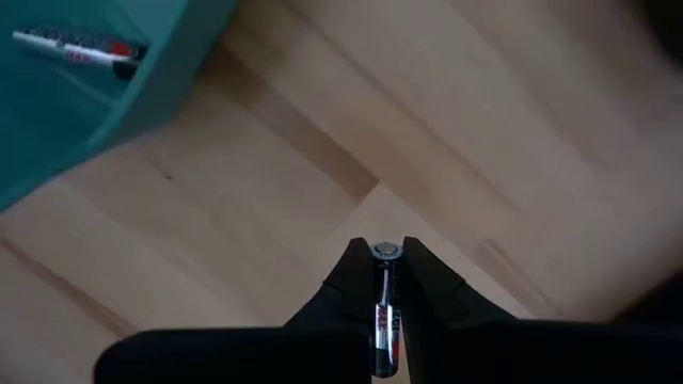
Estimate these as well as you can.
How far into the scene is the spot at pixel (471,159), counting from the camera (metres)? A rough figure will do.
0.13 metres

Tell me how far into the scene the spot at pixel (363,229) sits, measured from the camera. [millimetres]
146 millimetres

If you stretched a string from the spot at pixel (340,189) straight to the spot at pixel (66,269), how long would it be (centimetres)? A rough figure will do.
14 centimetres

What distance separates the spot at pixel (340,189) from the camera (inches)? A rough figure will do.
6 inches

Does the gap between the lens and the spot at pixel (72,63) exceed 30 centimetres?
No

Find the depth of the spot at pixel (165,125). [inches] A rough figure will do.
6 inches

